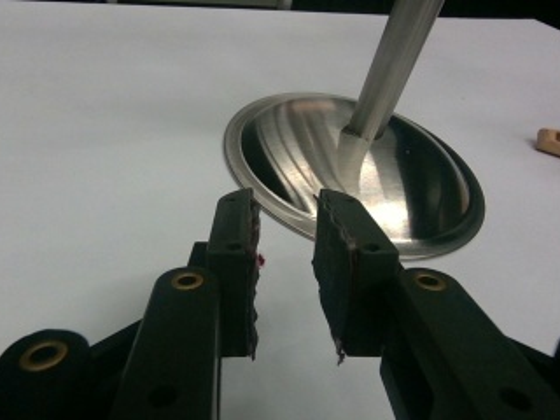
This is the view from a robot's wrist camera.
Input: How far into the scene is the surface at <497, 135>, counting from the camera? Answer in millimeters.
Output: 285 mm
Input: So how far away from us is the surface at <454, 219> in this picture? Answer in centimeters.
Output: 19.7 cm
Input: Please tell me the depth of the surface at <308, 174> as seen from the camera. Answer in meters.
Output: 0.196 m
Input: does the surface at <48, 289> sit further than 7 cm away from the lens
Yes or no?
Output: yes
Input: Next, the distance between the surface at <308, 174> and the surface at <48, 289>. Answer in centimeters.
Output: 12.7 cm
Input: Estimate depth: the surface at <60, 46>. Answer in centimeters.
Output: 25.6 cm
